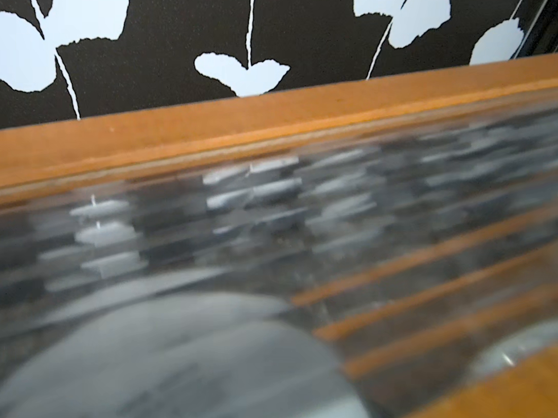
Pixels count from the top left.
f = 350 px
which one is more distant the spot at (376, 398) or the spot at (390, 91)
spot at (390, 91)
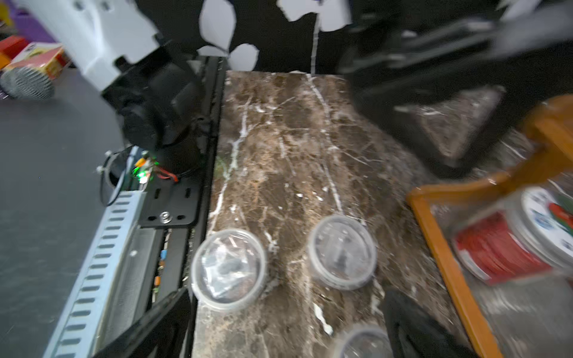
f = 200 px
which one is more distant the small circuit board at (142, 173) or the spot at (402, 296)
small circuit board at (142, 173)
